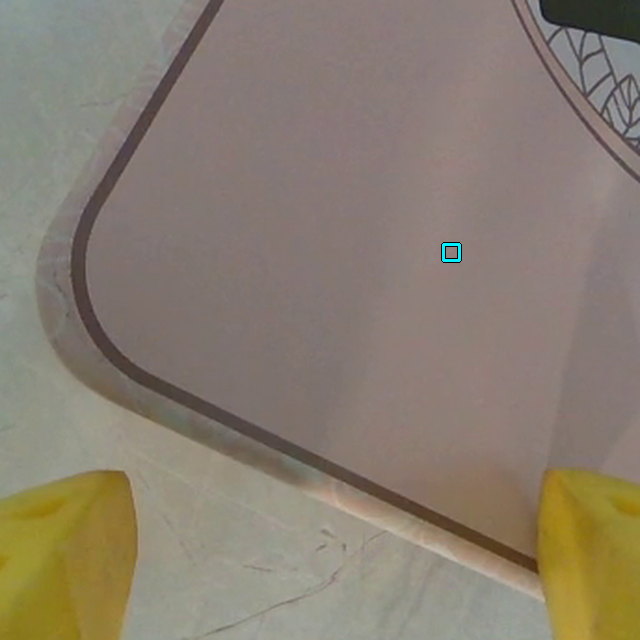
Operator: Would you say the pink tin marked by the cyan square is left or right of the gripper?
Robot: right
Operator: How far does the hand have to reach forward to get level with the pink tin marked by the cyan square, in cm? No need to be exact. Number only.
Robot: 3
